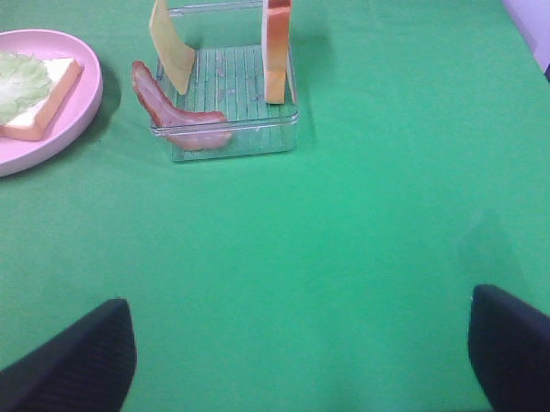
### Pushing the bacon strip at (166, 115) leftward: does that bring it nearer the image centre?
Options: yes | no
no

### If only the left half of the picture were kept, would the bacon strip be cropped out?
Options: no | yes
no

